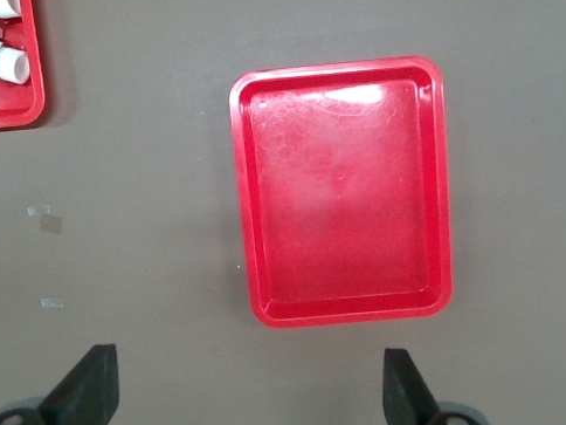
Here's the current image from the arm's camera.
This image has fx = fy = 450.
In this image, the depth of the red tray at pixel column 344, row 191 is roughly 0.60 m.
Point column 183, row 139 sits 0.59 m from the camera.
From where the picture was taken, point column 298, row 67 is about 0.57 m away.
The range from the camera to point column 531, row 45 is 0.56 m.
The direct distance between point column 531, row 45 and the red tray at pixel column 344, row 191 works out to 0.30 m.
